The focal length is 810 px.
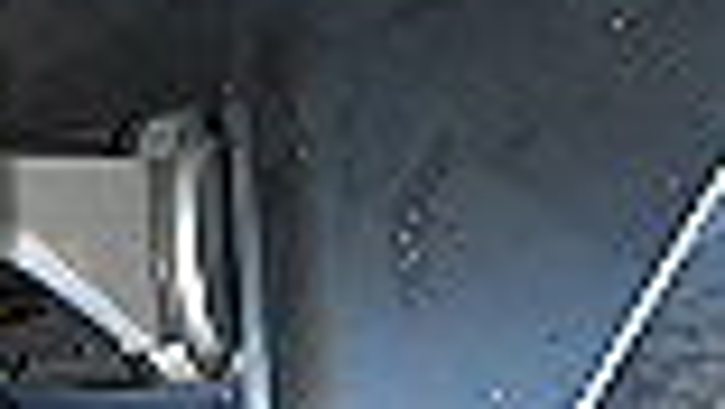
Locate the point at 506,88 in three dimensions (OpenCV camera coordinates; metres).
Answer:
(0.064, -0.053, 0.401)

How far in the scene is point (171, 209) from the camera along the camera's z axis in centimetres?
32.0

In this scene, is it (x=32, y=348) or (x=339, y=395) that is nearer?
(x=32, y=348)

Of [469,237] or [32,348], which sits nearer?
[32,348]

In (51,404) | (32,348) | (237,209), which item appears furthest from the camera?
(51,404)

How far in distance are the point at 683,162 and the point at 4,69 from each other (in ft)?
1.190

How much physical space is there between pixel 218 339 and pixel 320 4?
0.178 m

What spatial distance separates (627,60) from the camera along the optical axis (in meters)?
0.396

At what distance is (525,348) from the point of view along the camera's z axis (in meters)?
0.385

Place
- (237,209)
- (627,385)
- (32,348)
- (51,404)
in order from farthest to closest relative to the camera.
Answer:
(627,385) > (51,404) > (237,209) > (32,348)

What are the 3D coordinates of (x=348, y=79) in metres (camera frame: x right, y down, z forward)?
(-0.008, -0.062, 0.410)

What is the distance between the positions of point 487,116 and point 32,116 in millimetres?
255

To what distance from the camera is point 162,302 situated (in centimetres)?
31.6

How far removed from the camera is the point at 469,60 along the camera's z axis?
0.404 metres

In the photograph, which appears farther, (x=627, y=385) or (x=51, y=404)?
(x=627, y=385)

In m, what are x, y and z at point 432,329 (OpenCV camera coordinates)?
(0.030, 0.058, 0.391)

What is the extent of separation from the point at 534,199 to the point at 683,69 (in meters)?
0.083

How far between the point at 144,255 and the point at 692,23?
0.853 ft

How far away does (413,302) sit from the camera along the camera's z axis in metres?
0.393

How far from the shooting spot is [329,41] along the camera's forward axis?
413 mm

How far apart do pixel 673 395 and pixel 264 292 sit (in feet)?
1.310

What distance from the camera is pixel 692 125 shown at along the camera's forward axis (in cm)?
38.9

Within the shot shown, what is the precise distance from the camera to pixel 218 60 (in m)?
0.447
